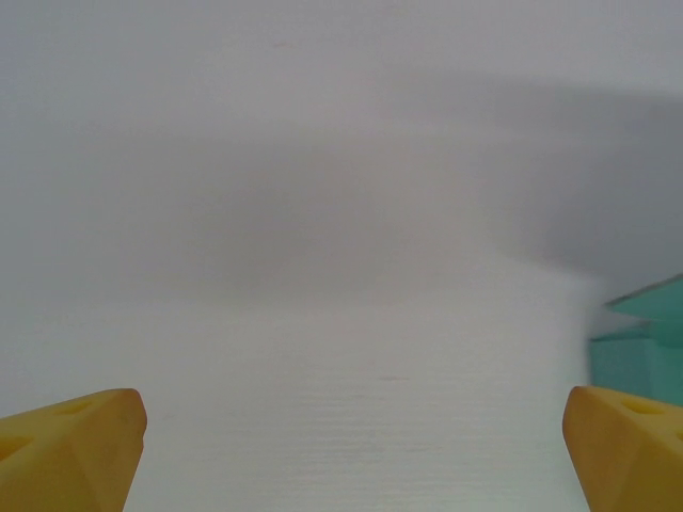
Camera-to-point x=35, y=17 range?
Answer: 0.250 m
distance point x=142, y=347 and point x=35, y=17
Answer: 0.210 m
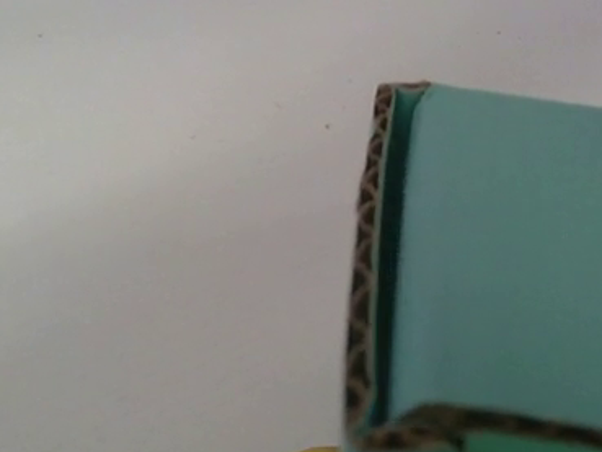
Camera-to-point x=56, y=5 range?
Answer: 0.254 m
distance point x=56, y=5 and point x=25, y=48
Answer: 0.031 m
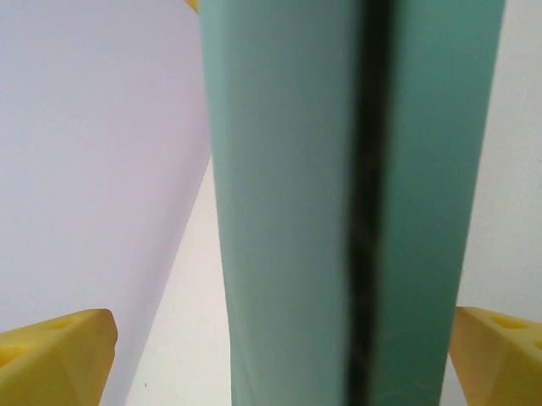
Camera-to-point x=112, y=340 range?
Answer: 0.095 m
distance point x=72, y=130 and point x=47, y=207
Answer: 0.119 m
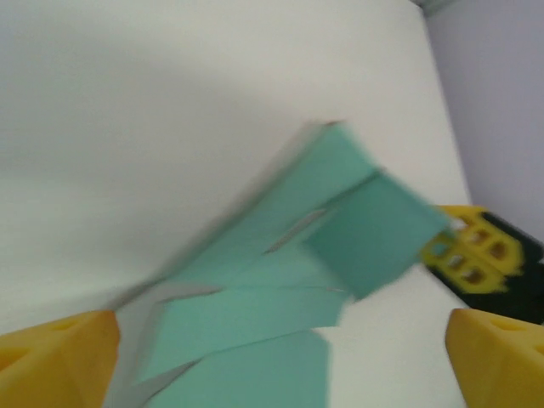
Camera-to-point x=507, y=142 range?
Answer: 0.625 m
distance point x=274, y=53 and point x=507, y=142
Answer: 0.519 m
